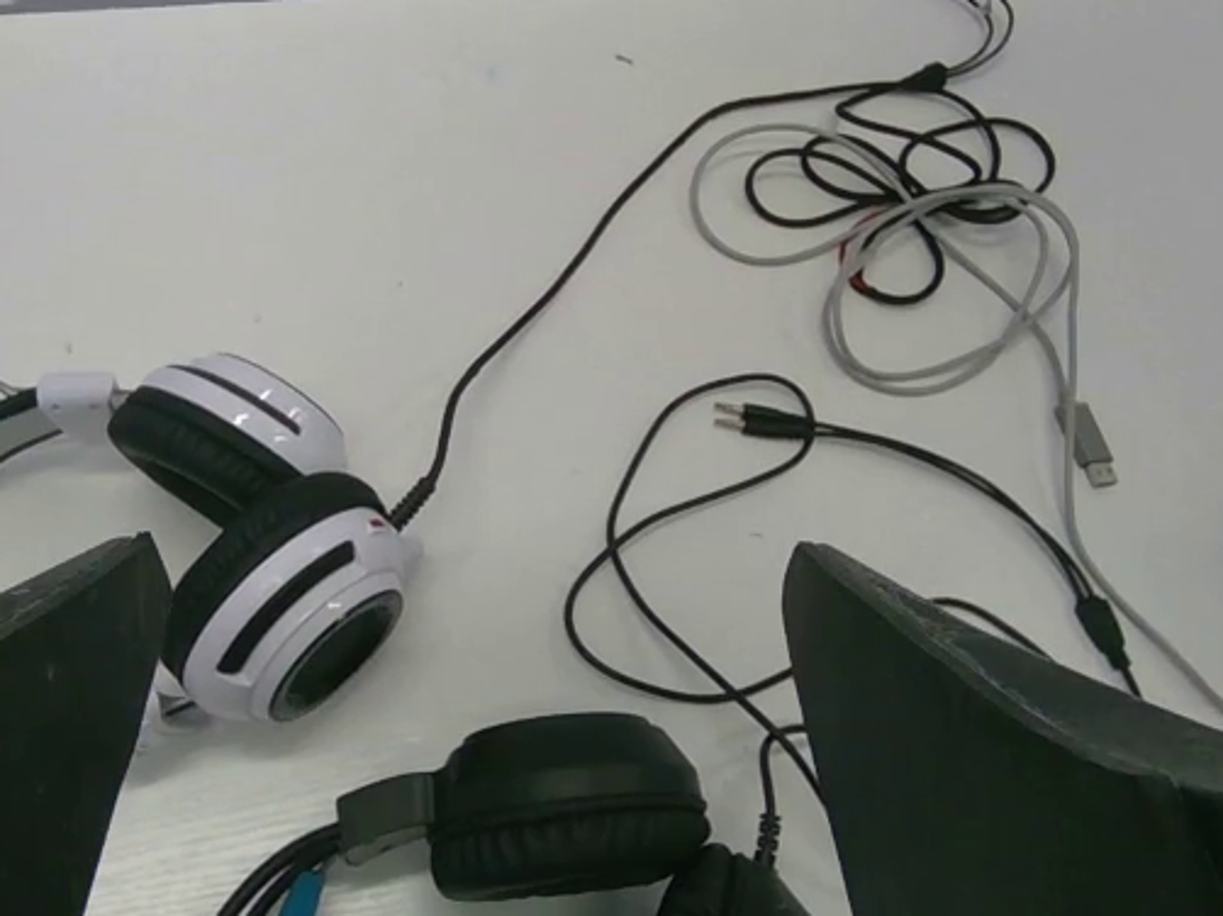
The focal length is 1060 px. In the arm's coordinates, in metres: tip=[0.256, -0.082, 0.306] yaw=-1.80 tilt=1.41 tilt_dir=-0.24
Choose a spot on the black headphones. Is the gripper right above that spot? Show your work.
Black headphones: at (559, 812)
Where the gripper would land: (426, 839)
Offset right in the picture ≈ 0.041 m
Offset up in the picture ≈ 0.004 m
Picture right, in the arm's axes = (cos(yaw), sin(yaw)) = (cos(-1.80), sin(-1.80)) = (-0.227, -0.974)
Picture up, in the arm's axes = (-sin(yaw), cos(yaw)) = (0.974, -0.227)
Move = offset right × picture right + offset up × picture up = 0.041 × (-0.227, -0.974) + 0.004 × (0.974, -0.227) = (-0.005, -0.041) m
Target = tip + move = (0.256, -0.082) + (-0.005, -0.041) = (0.251, -0.123) m
Length of the move = √((-0.005)² + (-0.041)²) = 0.041 m
Lined up (within 0.02 m)? 0.041 ≥ 0.02, so no
